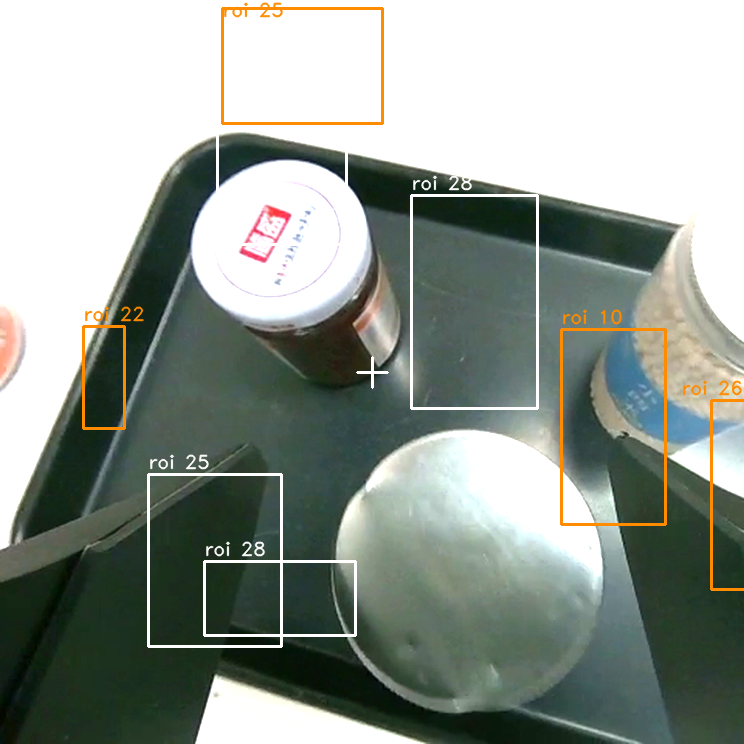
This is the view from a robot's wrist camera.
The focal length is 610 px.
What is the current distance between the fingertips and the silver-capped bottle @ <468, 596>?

36mm

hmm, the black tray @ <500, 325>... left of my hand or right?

right

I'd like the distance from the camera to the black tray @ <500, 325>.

298mm

